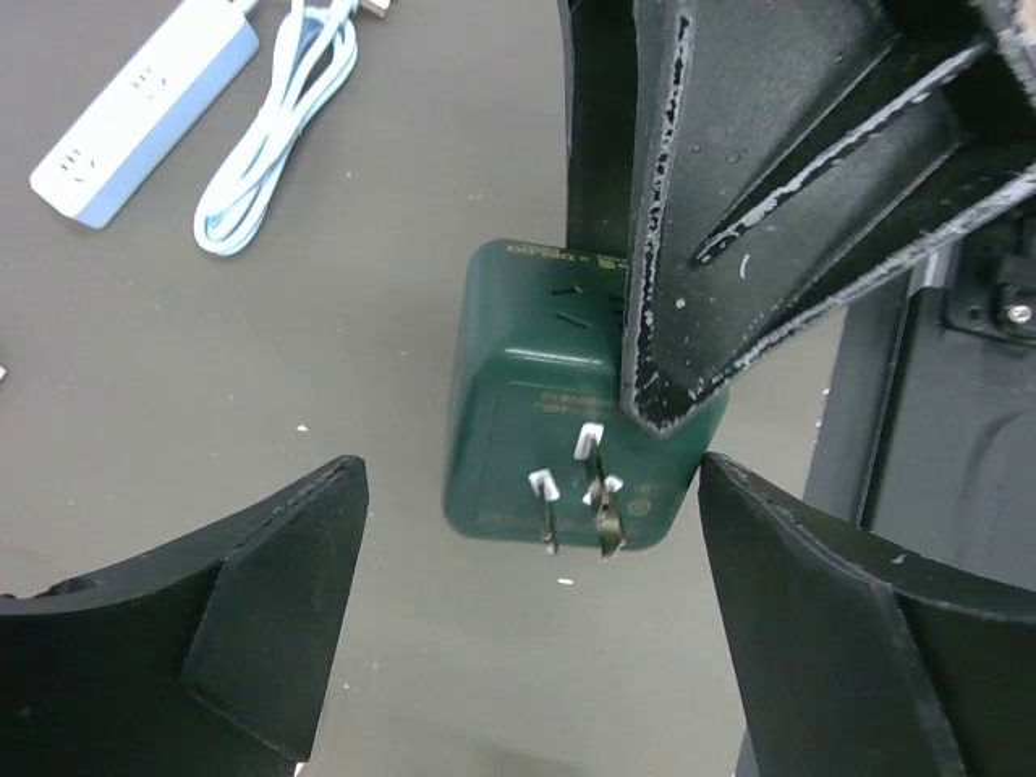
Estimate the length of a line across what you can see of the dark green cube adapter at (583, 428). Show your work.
Actual size: about 7.0 cm
Edges: (566, 545), (608, 258)
Apparent size = sqrt((608 - 566)^2 + (545 - 258)^2) = 290 px
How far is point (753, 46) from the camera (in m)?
0.09
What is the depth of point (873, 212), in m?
0.11
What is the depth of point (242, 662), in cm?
8.8
